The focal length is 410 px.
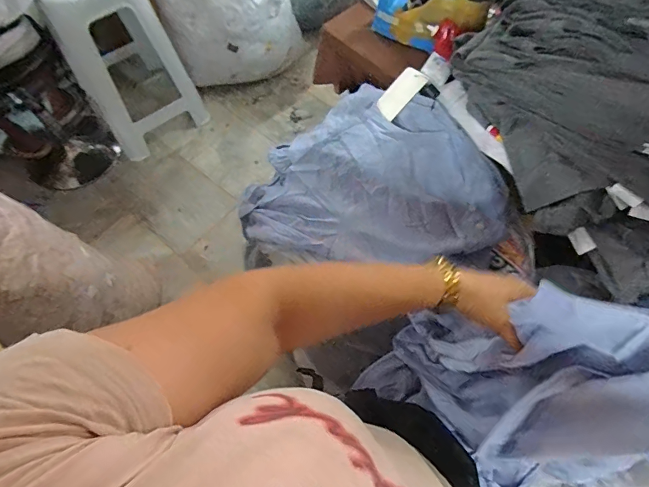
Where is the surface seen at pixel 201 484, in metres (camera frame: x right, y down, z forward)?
(-0.054, 0.105, 0.177)

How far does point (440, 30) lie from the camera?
640 millimetres

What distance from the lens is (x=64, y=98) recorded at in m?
1.988

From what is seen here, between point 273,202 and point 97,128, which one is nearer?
point 273,202

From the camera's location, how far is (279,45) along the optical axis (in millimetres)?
1782

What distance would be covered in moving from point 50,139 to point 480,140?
72.14 inches

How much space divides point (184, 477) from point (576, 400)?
13.51 inches

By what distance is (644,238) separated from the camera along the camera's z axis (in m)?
0.490

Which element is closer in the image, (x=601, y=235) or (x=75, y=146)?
(x=601, y=235)

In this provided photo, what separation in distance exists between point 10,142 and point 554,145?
2.030m

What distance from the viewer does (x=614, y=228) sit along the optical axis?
0.512 m

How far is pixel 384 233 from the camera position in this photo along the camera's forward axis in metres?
0.619

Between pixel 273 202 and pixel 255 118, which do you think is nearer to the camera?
pixel 273 202

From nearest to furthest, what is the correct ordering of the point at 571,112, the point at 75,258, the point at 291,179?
1. the point at 571,112
2. the point at 291,179
3. the point at 75,258

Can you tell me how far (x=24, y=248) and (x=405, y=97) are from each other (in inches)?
30.09

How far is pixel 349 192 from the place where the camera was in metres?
0.636

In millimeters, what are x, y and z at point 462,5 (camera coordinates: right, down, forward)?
(219, -377, 644)

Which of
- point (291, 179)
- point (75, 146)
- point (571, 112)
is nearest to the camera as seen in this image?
point (571, 112)

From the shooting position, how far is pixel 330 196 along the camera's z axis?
2.135 feet

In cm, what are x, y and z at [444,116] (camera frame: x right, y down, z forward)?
(18.2, -19.3, 61.7)

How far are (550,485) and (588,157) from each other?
537 mm

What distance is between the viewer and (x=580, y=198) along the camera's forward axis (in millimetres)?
513

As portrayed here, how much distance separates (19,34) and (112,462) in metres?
1.547
